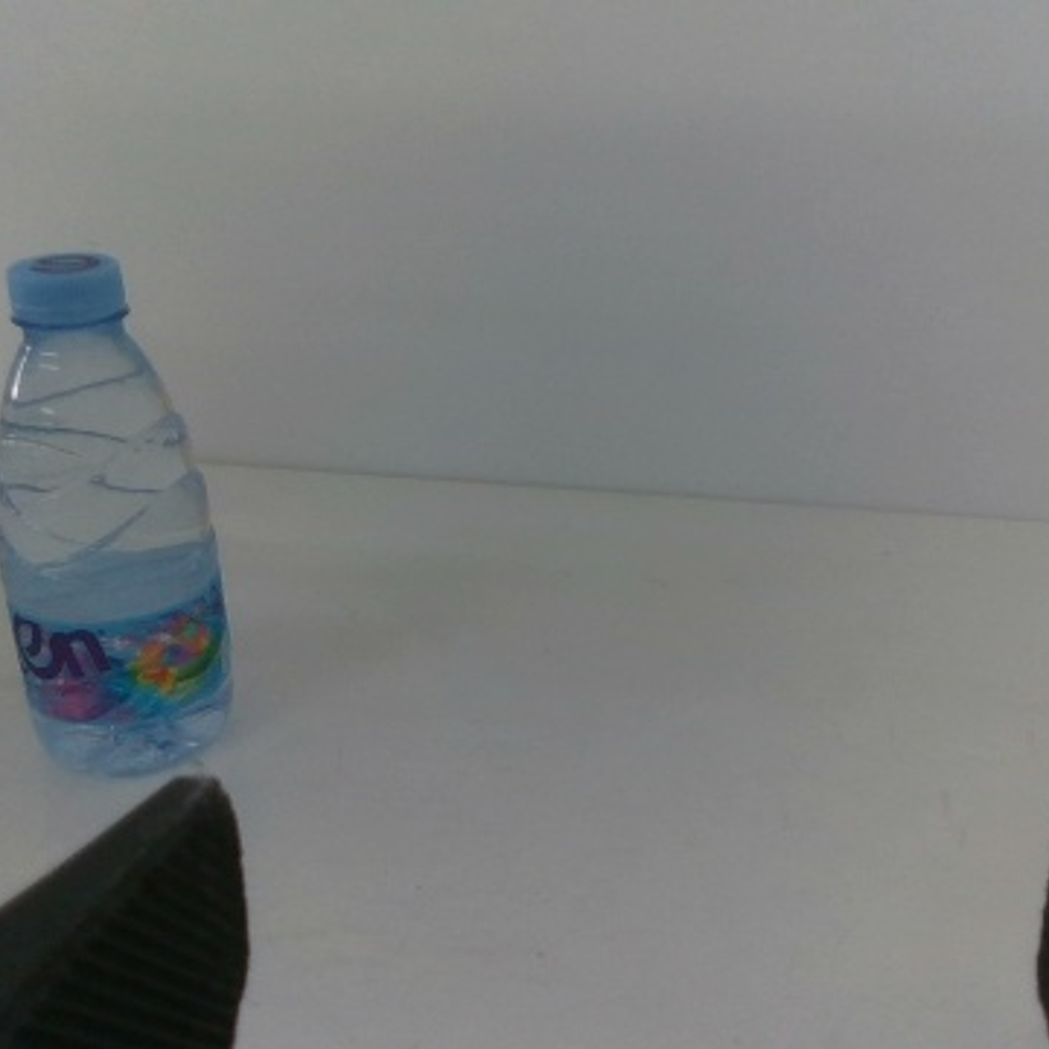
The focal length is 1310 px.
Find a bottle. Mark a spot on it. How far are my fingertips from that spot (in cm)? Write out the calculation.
Where the fingertips would meet: pixel (639, 886), depth ≈ 11.9 cm
Bottle: pixel (106, 552), depth ≈ 40.3 cm
Forward = object depth - fingertip depth = 40.3 - 11.9 = 28.4 cm
Right of the fingertips ≈ -14.5 cm
Down from the fingertips ≈ -2.6 cm
Straight-line distance = √(forward² + right² + down²) = √(28.4² + (-14.5)² + (-2.6)²) = 32.0 cm
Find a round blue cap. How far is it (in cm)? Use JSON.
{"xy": [62, 287], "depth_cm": 38.1}
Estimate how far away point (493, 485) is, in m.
0.67
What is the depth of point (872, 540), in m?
0.62
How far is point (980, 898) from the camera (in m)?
0.39
